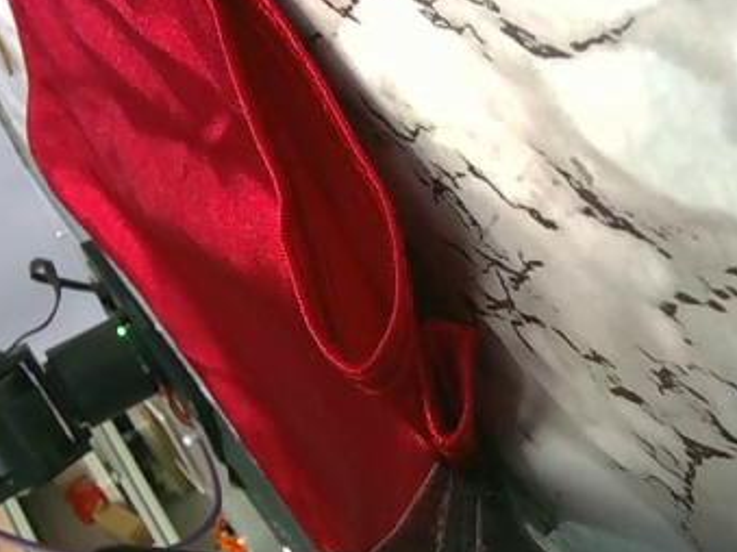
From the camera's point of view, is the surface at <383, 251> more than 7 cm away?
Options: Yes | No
Yes
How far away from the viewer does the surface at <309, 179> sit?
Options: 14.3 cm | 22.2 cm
14.3 cm
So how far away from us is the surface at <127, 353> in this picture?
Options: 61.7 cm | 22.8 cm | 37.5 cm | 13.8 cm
61.7 cm
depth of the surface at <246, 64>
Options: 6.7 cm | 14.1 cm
14.1 cm
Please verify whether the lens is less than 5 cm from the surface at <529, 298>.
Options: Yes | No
No
